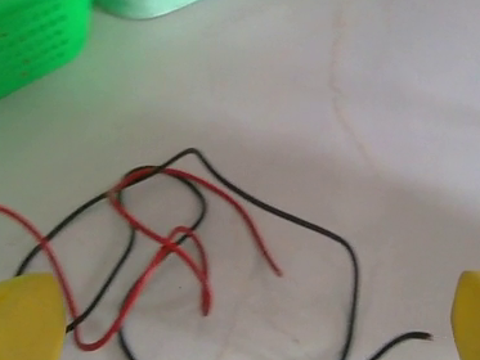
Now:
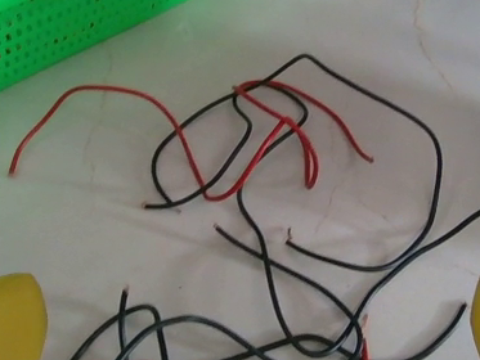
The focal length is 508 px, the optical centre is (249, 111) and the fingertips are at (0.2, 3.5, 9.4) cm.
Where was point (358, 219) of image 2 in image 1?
[265, 346]
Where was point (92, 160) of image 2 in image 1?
out of view
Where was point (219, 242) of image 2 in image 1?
out of view
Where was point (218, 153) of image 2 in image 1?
[96, 268]
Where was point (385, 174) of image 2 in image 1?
[296, 284]
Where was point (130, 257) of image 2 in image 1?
out of view
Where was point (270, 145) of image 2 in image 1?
[161, 256]
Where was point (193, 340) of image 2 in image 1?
out of view
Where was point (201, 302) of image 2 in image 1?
out of view
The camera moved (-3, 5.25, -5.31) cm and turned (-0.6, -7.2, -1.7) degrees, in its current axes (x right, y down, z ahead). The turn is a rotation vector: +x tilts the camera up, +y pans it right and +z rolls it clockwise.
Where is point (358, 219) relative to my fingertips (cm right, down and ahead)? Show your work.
In image 1: (265, 346)
Lens distortion: small
Corrected for the turn = (265, 346) rotated by (0.6, 7.2, 1.7) degrees = (322, 343)
Disparity in y = 343 - 219 = 124 px
Pixels from centre = 343 - 111 = 232 px
Depth = (focal length × move down - pixels from centre × move ahead) / disparity = (508 × 5.25 - 232 × (-5.31)) / 124 = (2667 - (-1231.92)) / 124 = 3898.92 / 124 = 31.4 cm
Right of the camera = (x - centre x) × depth / focal length = (358 - 249) × 31.4 / 508 = 6.7 cm
Down from the camera = (y - centre y) × depth / focal length = (219 - 111) × 31.4 / 508 = 6.7 cm
From the fingertips = (right, down, depth) - fingertips = (6.7, 6.7, 31.4) - (0.2, 3.5, 9.4) = (6.5, 3.2, 22.0) cm
Between the fingers? no
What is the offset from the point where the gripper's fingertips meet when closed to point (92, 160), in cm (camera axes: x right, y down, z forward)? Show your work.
In image 1: out of view, so can't triangulate
Depth by eye ≈ 33.4 cm
Right of the camera = (x - centre x) × depth / focal length = (92 - 249) × 33.4 / 508 = -10.3 cm
Down from the camera = (y - centre y) × depth / focal length = (160 - 111) × 33.4 / 508 = 3.2 cm
From the fingertips = (right, down, depth) - fingertips = (-10.3, 3.2, 33.4) - (0.2, 3.5, 9.4) = (-10.5, -0.3, 24.0) cm
Between the fingers? no
